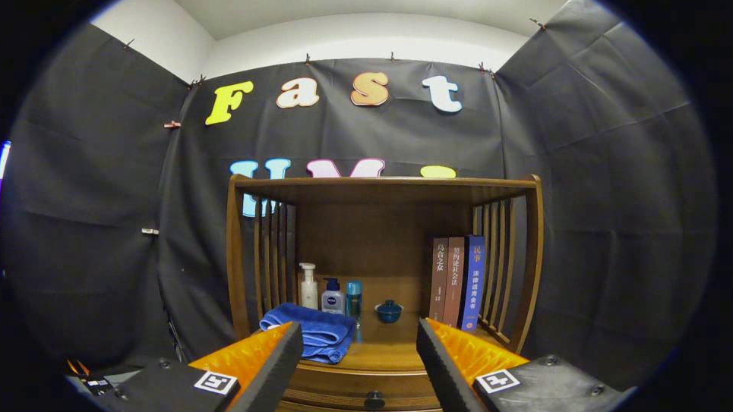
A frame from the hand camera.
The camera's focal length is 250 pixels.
The countertop at <393, 354> or the blue-capped bottle at <333, 297>: which one is farther away from the camera? the blue-capped bottle
Is the dark round knob at <374, 400> or is the small blue bowl at <389, 310> the farther one from the camera? the small blue bowl
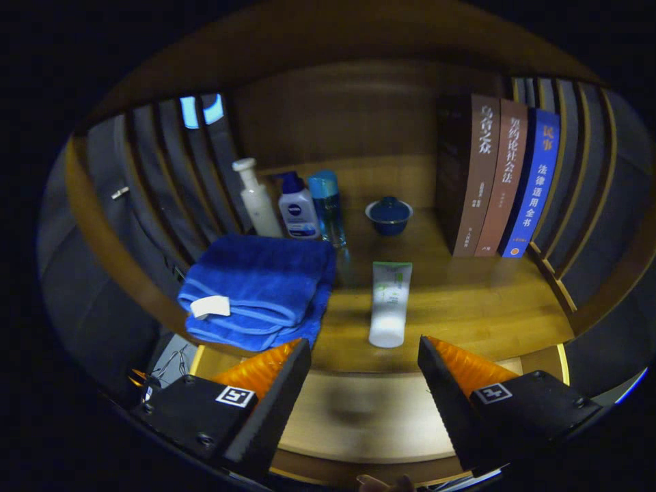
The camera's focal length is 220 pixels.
The lidded bowl at <389, 214> or point <383, 318>: which one is farther away from the camera? the lidded bowl at <389, 214>
Is point <281, 203> or is point <341, 285> the farther one from the camera? point <281, 203>
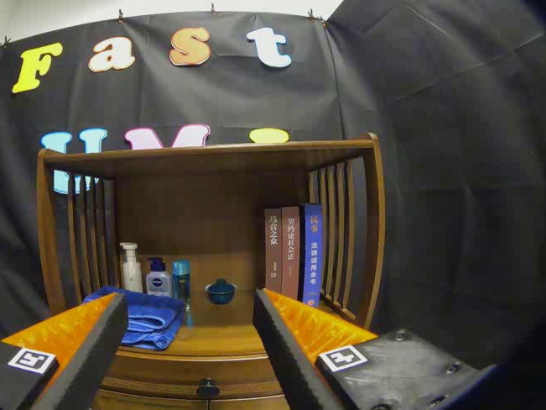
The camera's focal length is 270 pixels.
The folded blue towel at <150, 318> or the little blue lidded bowl at <220, 291>: which one is farther away from the camera? the little blue lidded bowl
Is the closed drawer at <185, 373> or is point <270, 163> the farther one from the camera? point <270, 163>
